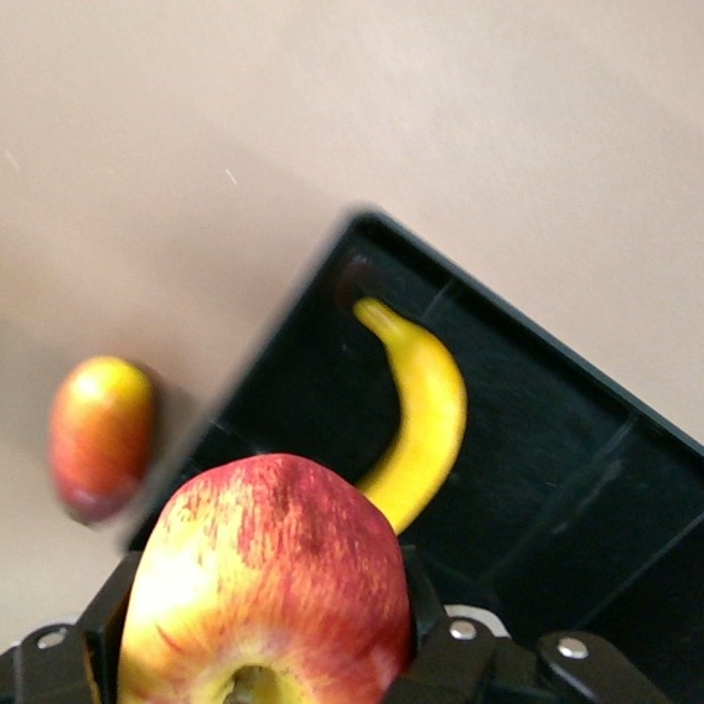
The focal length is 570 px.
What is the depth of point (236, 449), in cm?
40.5
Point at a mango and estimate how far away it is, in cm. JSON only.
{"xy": [101, 434], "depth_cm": 36.2}
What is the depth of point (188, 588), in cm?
11.2
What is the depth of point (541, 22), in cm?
30.9
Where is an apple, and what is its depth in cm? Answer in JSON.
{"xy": [267, 581], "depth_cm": 11.3}
